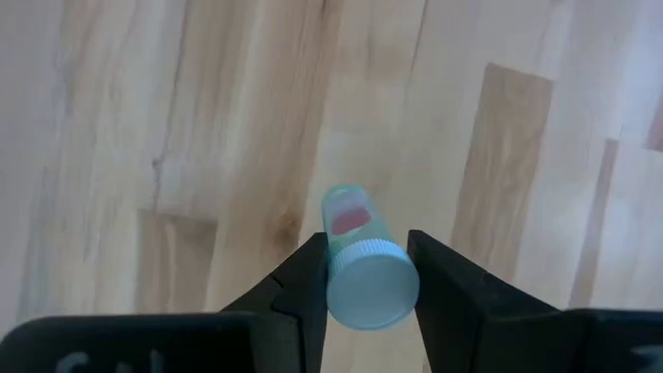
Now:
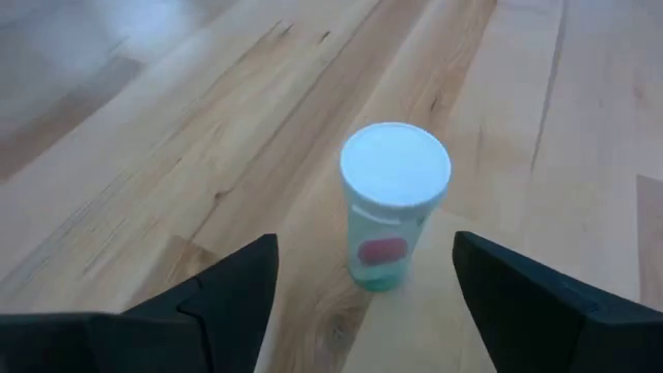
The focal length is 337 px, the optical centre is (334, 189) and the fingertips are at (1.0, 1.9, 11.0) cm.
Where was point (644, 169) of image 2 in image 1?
[494, 55]
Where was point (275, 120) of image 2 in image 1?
[169, 62]
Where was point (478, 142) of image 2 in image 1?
[367, 51]
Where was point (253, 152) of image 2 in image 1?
[165, 109]
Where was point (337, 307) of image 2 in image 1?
[283, 224]
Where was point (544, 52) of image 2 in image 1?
out of view
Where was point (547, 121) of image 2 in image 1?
[428, 11]
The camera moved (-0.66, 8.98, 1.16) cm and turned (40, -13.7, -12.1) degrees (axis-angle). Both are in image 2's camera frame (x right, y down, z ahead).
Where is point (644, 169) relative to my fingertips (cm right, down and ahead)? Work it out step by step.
In image 1: (494, 55)
Lens distortion: small
With the camera's turn undone = (494, 55) rotated by (-40, 13.7, 12.1) degrees = (615, 353)
Disparity in y = 353 - 169 = 184 px
Pixels from centre = 353 - 189 = 164 px
Depth = (focal length · move down - pixels from centre · move ahead) / disparity = (337 · 8.98 - 164 · 1.16) / 184 = (3026.26 - 190.24) / 184 = 2836.02 / 184 = 15.4 cm
Right of the camera ≈ 14.4 cm
Down from the camera ≈ -0.9 cm
Offset = (right, down, depth) - fingertips = (14.4, -0.9, 15.4) - (1.0, 1.9, 11.0) = (13.4, -2.8, 4.4) cm
Would closing now pinch that exact spot? no
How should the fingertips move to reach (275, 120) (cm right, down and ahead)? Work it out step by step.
In image 1: (169, 62)
Lens distortion: small
With the camera's turn undone = (169, 62) rotated by (-40, 13.7, 12.1) degrees = (268, 286)
Disparity in y = 286 - 120 = 166 px
Pixels from centre = 286 - 189 = 97 px
Depth = (focal length · move down - pixels from centre · move ahead) / disparity = (337 · 8.98 - 97 · 1.16) / 166 = (3026.26 - 112.52) / 166 = 2913.74 / 166 = 17.6 cm
Right of the camera = (x - centre x) · depth / focal length = (275 - 334) · 17.6 / 337 = -3.1 cm
Down from the camera = (y - centre y) · depth / focal length = (120 - 189) · 17.6 / 337 = -3.6 cm
Offset = (right, down, depth) - fingertips = (-3.1, -3.6, 17.6) - (1.0, 1.9, 11.0) = (-4.1, -5.5, 6.6) cm
Would closing now pinch that exact spot? no
